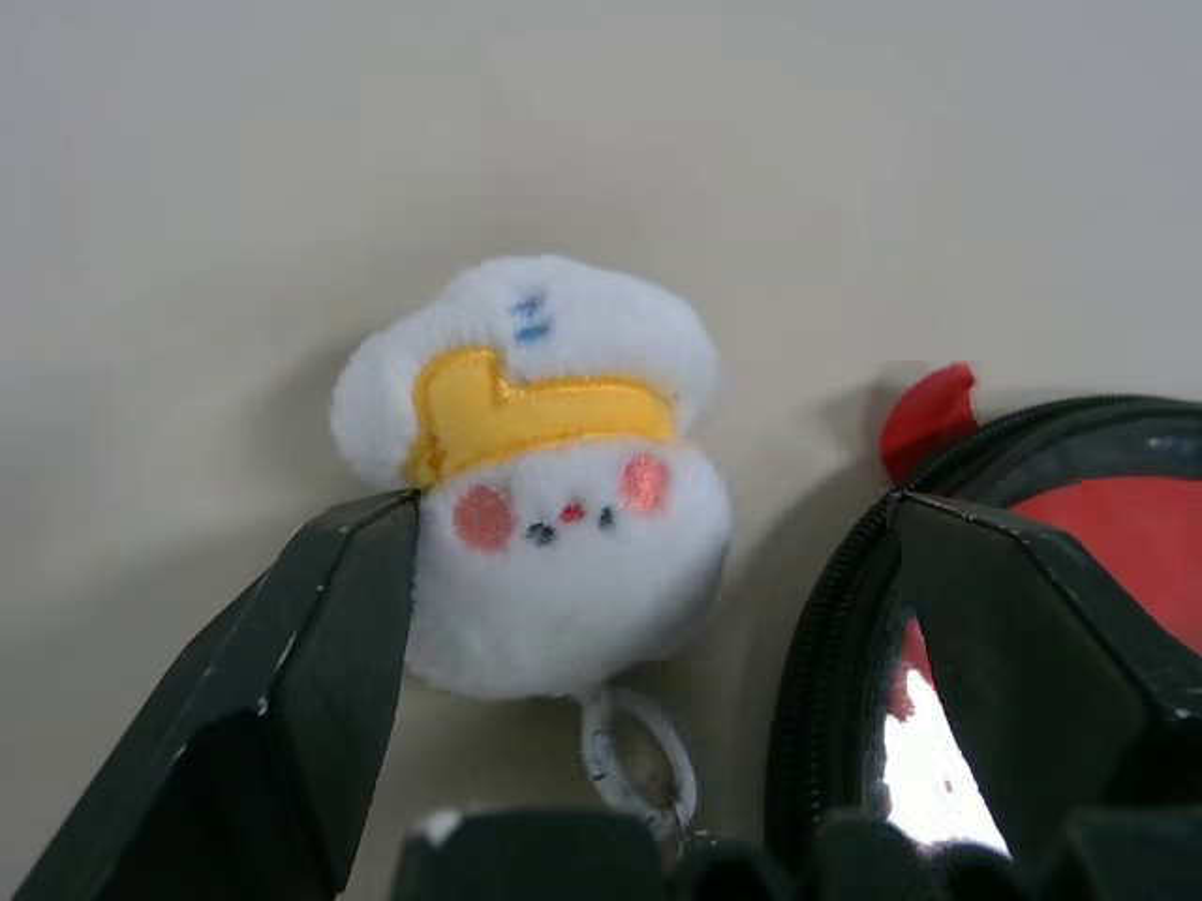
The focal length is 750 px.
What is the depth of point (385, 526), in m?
0.09
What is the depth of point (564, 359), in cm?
10.6
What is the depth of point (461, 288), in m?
0.11
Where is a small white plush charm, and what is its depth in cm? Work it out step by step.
Location: (536, 398)
Edge pixels: (484, 265), (614, 673)
Apparent size = √((614 − 484)² + (673 − 265)²) = 428 px
Real size ≈ 6.3 cm
Depth = focal length × real size ÷ apparent size = 750 × 6.3 ÷ 428 = 11.0 cm
